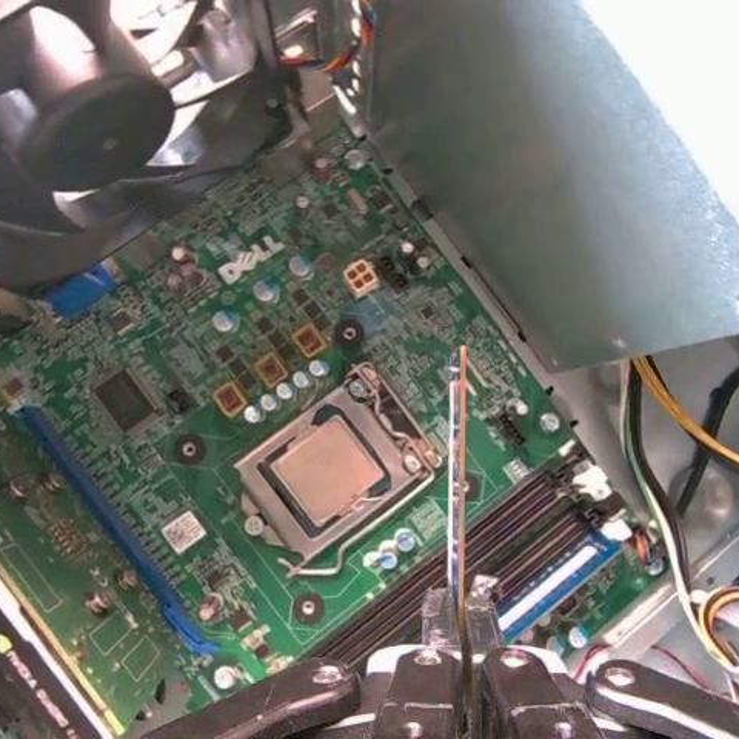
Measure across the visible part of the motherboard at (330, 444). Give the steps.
Physical size ≈ 18.1 cm
Edges: (25, 608), (511, 349)
Size in pixels = √((511 − 25)² + (608 − 349)²) = 551 px
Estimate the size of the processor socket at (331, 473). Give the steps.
Physical size ≈ 6.7 cm
Edges: (267, 524), (407, 413)
Size in pixels = √((407 − 267)² + (524 − 413)²) = 179 px
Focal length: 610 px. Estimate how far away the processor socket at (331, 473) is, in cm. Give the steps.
Distance = focal length × physical size / size in pixels = 610 × 6.7 / 179 = 22.8 cm
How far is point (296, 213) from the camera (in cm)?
23.9
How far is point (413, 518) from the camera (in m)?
0.239
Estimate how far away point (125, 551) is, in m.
0.214
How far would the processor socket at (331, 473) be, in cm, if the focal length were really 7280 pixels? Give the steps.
Distance = focal length × physical size / size in pixels = 7280 × 6.7 / 179 = 272.5 cm
